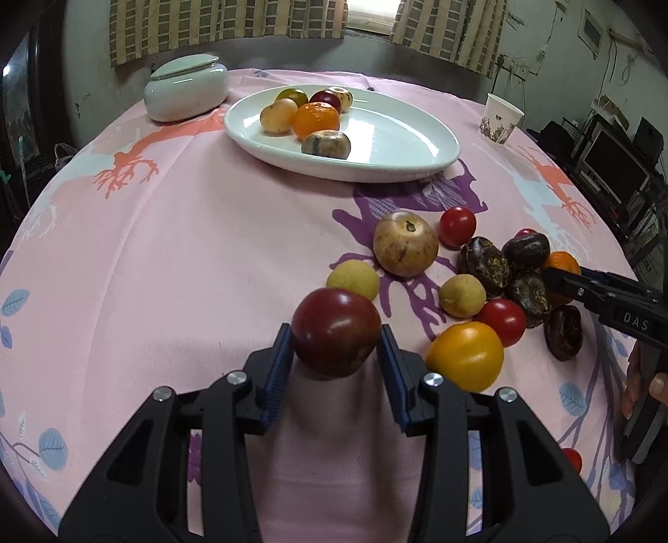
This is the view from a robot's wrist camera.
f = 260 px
If the robot picked up the orange located at (467, 353), it would carry it to the small yellow fruit located at (353, 276) by moving it to the left in the frame.
In terms of distance from the viewer, the orange located at (467, 353) is, compared with the white oval plate located at (397, 142), closer.
the white oval plate located at (397, 142) is the destination; in depth from the camera, the small yellow fruit located at (353, 276) goes farther
In camera directions, the large brown fruit located at (404, 242) must be moved to the small yellow fruit located at (353, 276) by 1.1 inches to the left, 0.7 inches down and 0.3 inches back.
